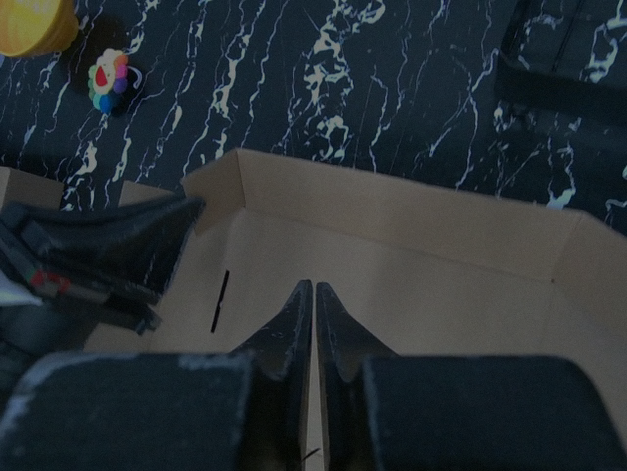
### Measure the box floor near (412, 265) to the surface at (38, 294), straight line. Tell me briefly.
~24.7 cm

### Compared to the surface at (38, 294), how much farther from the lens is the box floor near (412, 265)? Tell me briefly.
Something like 10.9 cm.

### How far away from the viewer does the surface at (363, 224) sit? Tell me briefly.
31.1 cm from the camera.

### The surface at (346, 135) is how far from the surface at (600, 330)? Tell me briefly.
23.3 cm

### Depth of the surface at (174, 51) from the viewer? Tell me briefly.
Maybe 42.8 cm.

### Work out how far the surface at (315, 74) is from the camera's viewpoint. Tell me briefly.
It's about 36.0 cm away.

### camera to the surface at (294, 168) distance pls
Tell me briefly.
Roughly 29.7 cm.

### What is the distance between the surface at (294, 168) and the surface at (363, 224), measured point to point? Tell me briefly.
About 7.1 cm.

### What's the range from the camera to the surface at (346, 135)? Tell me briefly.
34.0 cm, roughly.

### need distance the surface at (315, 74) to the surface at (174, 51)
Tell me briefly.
Around 18.1 cm, point to point.

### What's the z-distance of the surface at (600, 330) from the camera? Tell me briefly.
It's 20.3 cm away.

